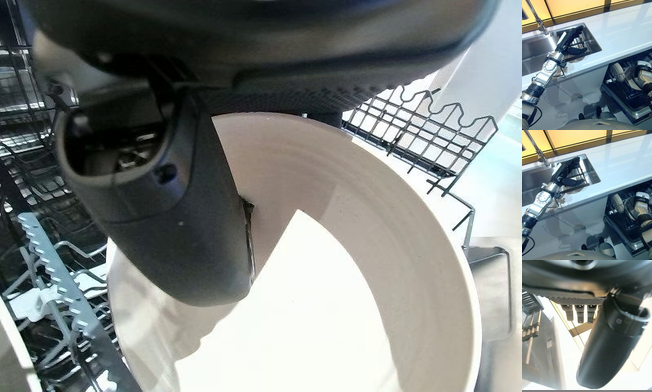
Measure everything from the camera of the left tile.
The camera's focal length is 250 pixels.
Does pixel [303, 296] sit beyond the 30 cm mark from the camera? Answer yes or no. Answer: no
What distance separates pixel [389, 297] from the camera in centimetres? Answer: From where the picture was taken, pixel [389, 297] is about 11.1 cm away.
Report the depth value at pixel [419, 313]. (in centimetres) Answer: Pixel [419, 313] lies at roughly 10.3 cm from the camera.
